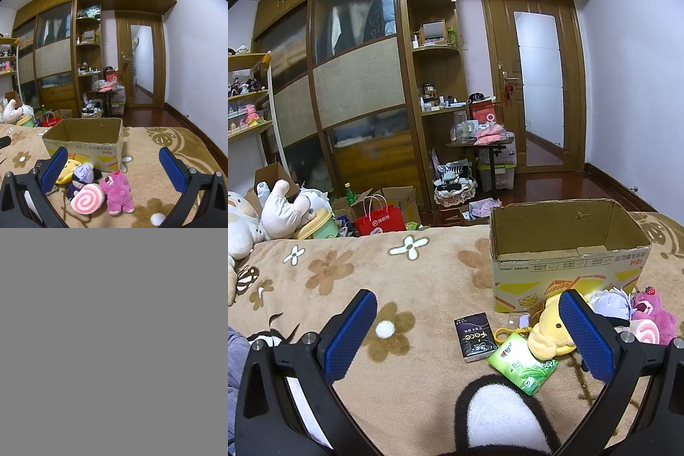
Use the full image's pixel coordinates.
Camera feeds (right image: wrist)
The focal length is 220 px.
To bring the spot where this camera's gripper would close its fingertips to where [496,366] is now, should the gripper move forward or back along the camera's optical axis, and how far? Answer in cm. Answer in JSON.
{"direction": "forward", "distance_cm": 8.8}

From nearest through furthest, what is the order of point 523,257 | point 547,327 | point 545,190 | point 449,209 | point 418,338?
point 547,327
point 418,338
point 523,257
point 449,209
point 545,190

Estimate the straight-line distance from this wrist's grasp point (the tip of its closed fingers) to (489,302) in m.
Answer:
0.22

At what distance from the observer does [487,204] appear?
1.29m

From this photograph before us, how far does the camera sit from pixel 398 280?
410 millimetres

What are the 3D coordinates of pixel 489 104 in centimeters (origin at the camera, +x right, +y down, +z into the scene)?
(24.8, -98.3, 150.6)

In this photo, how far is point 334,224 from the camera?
884mm

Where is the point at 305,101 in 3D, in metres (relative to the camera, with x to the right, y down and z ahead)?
(-1.088, -0.892, 1.065)

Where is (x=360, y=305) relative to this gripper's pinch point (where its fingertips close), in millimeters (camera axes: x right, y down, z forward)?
(-51, 0, -42)

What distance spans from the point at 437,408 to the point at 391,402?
0.204 ft

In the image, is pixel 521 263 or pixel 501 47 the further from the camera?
pixel 501 47

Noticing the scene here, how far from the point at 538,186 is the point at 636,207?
0.88 metres

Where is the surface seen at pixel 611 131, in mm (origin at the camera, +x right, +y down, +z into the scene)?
(1334, -846, 1391)

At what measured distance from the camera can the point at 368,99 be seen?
3.643 feet

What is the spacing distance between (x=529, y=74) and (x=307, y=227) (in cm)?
203.5

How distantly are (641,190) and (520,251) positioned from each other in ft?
4.90

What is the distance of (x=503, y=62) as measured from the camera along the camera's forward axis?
1440mm

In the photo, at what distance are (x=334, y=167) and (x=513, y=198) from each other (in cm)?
137.1

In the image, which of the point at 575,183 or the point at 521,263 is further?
the point at 575,183

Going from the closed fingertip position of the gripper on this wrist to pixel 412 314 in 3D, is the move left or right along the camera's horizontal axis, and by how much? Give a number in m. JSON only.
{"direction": "left", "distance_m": 0.082}

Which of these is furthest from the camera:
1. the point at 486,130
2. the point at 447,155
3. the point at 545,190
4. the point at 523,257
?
the point at 545,190

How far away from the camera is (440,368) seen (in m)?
0.25

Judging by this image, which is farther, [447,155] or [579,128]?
[579,128]

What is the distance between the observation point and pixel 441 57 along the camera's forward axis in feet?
3.80

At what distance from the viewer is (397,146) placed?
136.0 cm

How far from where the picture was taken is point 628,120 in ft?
3.61

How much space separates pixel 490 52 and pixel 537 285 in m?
1.94
